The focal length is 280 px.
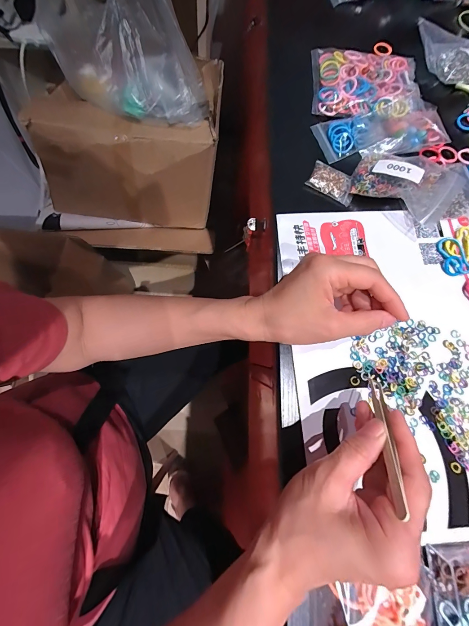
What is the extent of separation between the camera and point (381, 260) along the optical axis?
32.8 cm

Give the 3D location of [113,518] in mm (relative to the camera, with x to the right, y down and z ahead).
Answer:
(-154, 247, 379)

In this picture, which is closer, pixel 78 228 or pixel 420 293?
pixel 420 293

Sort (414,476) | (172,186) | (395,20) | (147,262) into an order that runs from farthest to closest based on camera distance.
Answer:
(147,262)
(172,186)
(395,20)
(414,476)

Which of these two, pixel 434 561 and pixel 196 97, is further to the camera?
pixel 196 97

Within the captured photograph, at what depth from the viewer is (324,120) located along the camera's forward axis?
34.9 cm

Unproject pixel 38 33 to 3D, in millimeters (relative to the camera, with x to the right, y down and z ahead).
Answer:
(-452, -643, 522)

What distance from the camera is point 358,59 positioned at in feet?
1.139

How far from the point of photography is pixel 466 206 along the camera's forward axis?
338 mm

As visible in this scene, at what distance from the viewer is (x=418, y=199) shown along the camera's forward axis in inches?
12.83

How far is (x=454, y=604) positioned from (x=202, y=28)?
0.953 metres

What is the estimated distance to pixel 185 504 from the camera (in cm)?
83.2

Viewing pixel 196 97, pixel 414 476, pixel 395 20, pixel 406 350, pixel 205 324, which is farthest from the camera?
pixel 196 97

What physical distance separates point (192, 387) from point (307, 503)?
14.51 inches

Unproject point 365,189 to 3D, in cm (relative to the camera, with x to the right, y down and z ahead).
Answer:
(15.2, -14.8, 32.0)

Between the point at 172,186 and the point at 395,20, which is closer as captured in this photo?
the point at 395,20

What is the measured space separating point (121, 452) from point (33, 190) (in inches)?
35.11

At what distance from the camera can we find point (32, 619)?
0.213m

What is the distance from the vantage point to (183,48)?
51.2 centimetres

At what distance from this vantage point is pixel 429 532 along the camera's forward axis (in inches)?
11.58

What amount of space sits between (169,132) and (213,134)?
10.4 centimetres

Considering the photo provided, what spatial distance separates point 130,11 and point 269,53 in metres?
0.344

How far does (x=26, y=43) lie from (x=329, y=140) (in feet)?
2.583
